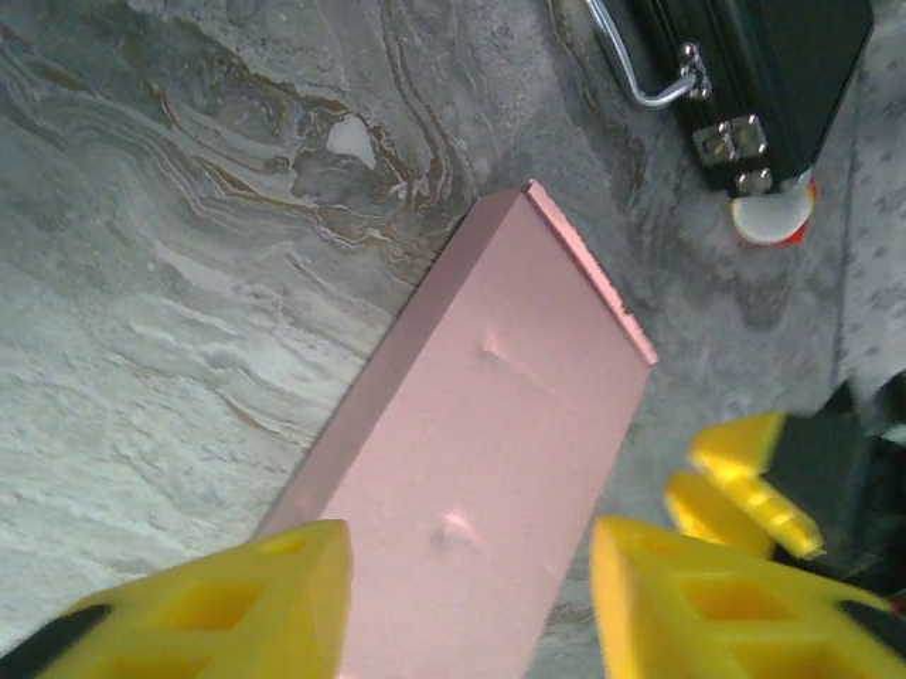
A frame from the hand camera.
Right now, the black case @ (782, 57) is 35.4 cm from the gripper tips.
